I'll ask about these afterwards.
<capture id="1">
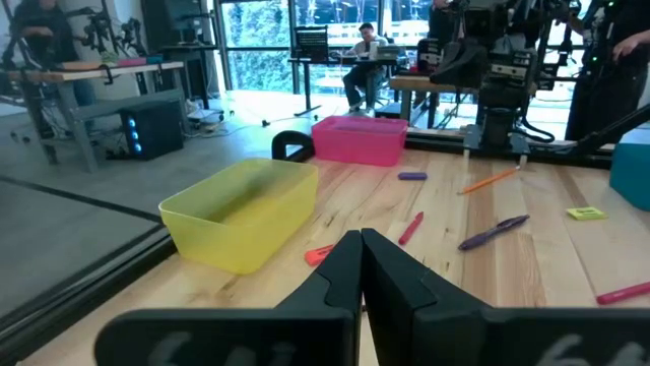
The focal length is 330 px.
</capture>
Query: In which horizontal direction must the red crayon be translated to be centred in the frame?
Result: Left.
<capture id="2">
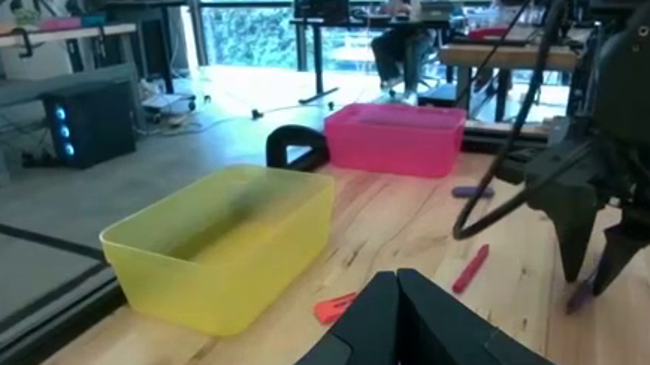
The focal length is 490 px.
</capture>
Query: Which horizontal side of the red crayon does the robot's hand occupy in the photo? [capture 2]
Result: Left.
